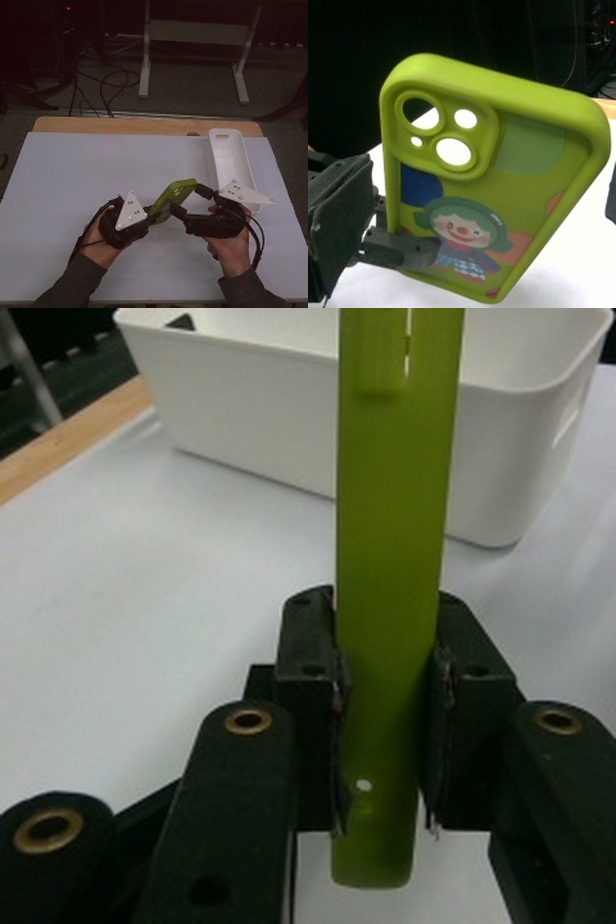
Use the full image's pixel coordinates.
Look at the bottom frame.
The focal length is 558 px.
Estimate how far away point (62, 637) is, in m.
0.292
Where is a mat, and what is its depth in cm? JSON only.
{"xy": [31, 628], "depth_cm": 30.0}
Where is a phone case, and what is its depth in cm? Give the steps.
Position in the image: (393, 565)
Opposite edges: (333, 595), (436, 598)
Size in the image = √((436 - 333)² + (598 - 595)²) = 103 px
Actual size ≈ 1.6 cm
Distance from the camera = focal length · actual size / size in the image = 558 · 1.6 / 103 = 8.7 cm
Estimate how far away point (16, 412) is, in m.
1.866
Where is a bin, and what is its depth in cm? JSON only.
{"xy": [288, 396], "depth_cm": 29.4}
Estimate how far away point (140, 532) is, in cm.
34.4
